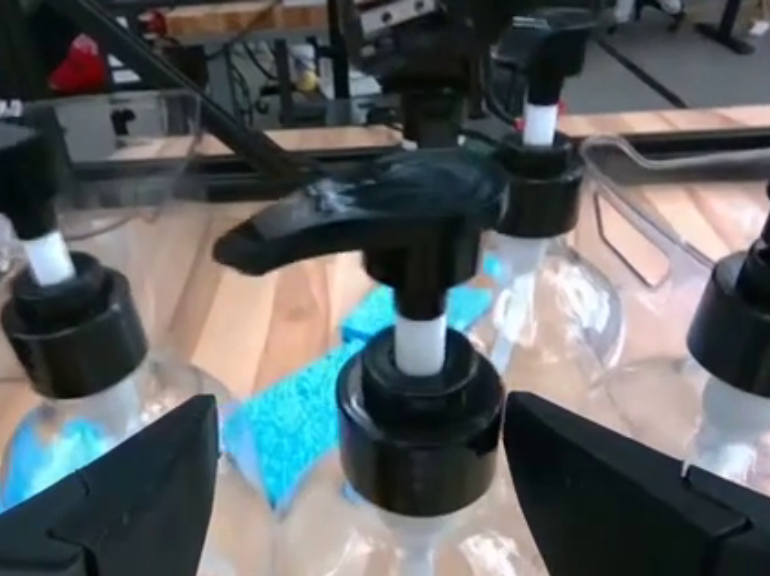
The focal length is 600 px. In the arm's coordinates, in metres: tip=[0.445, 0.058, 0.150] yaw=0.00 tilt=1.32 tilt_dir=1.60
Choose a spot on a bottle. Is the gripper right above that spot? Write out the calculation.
Bottle: at (409, 565)
Where the gripper would land: (379, 431)
Gap right in the picture ≈ 0.003 m
Gap up in the picture ≈ -0.013 m
Picture right, in the arm's axes = (cos(yaw), sin(yaw)) = (cos(0.00), sin(0.00)) = (1.000, 0.000)
Picture up, in the arm's axes = (-sin(yaw), cos(yaw)) = (0.000, 1.000)
Move = gap right × picture right + gap up × picture up = 0.003 × (1.000, 0.000) + (-0.013) × (0.000, 1.000) = (0.003, -0.013) m
New position = tip + move = (0.445, 0.058) + (0.003, -0.013) = (0.448, 0.045) m
Distance to move = √(0.003² + (-0.013)²) = 0.013 m
Lined up (within 0.02 m)? 0.013 < 0.02, so yes
